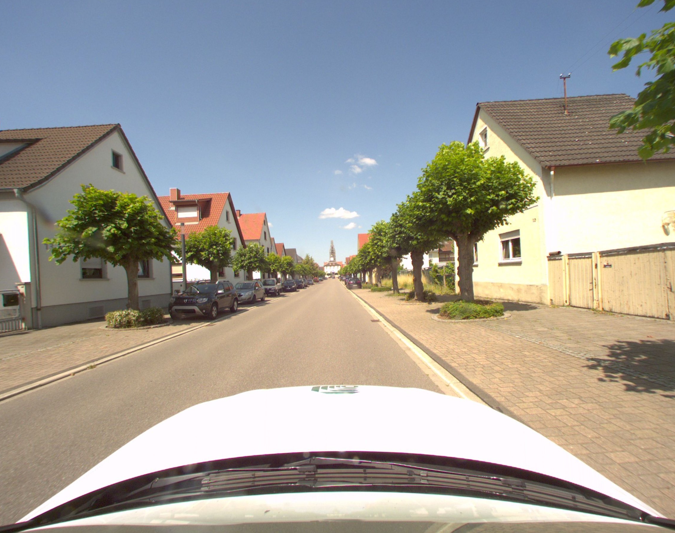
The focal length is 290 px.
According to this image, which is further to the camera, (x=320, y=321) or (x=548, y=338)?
(x=320, y=321)

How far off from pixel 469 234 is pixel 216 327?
9.05m

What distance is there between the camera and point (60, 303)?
35.8ft

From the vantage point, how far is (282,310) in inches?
567

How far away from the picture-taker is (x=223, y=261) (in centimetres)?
1673

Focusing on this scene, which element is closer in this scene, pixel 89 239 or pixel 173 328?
pixel 89 239

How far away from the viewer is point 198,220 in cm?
2620

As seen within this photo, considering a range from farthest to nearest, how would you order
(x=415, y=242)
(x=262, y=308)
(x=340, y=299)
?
(x=340, y=299)
(x=262, y=308)
(x=415, y=242)

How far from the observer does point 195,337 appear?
27.2 feet

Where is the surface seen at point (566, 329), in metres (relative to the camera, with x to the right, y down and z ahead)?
(5.03, 1.39, 6.44)

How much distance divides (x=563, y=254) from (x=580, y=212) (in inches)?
77.2

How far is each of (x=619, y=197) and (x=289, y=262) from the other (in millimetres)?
37311

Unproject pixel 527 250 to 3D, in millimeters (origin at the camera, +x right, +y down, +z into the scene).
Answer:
(7349, -588, 11404)

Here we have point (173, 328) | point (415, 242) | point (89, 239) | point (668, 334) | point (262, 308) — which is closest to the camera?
point (668, 334)

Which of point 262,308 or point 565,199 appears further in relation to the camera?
point 262,308

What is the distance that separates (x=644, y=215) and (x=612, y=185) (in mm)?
1531

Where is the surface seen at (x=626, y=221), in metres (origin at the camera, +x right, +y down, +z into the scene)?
(10.15, -1.56, 10.43)

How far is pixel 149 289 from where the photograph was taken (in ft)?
53.0

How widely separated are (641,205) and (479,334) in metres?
8.99

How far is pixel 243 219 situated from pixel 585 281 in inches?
1672

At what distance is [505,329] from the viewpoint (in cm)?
700

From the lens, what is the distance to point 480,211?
28.0 ft

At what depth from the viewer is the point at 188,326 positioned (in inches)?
420
